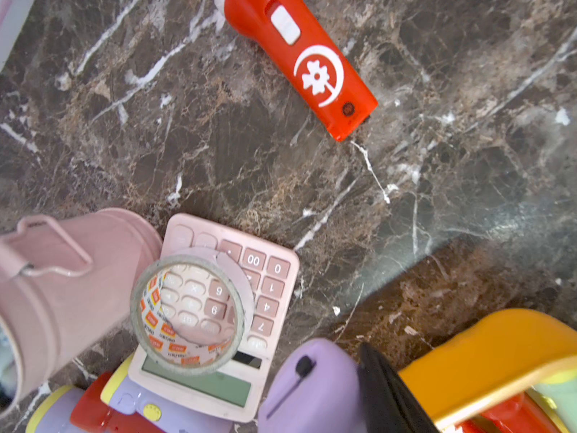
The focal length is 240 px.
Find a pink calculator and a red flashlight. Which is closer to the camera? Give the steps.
Pink calculator: pixel (192, 304), depth ≈ 19.8 cm
Red flashlight: pixel (278, 23), depth ≈ 16.2 cm
Comparison: 16.2 < 19.8
Answer: red flashlight
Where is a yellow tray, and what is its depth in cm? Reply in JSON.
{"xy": [519, 346], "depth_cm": 16.2}
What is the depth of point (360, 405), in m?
0.073
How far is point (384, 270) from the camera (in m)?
0.210
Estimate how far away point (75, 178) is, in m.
0.218
